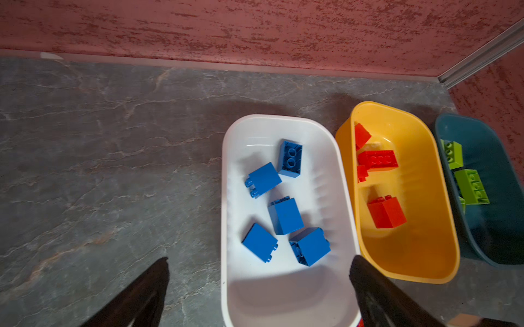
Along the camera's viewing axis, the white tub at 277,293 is 24.5 cm out.
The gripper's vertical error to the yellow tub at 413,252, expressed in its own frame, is 16.5 cm down.
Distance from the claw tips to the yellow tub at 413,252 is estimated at 32.9 cm.
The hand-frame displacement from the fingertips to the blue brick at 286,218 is 3.8 cm to the right, 8.5 cm down and 12.6 cm forward.
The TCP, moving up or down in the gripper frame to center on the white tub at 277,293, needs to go 16.9 cm down.
